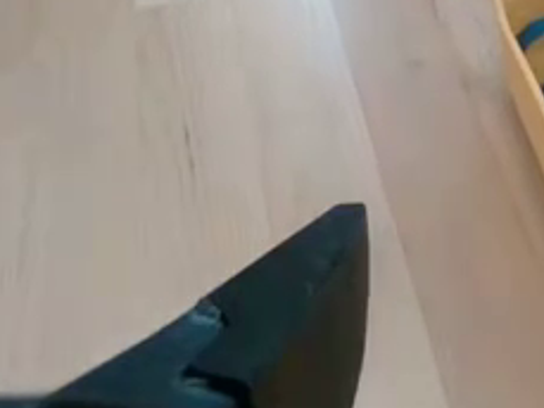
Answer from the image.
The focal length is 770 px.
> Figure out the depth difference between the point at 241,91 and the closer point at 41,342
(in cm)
5.3cm
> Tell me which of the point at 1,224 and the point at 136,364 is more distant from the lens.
the point at 1,224
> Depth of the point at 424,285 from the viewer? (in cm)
28.1cm
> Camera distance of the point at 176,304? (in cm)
29.4cm
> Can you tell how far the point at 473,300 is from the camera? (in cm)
27.5cm
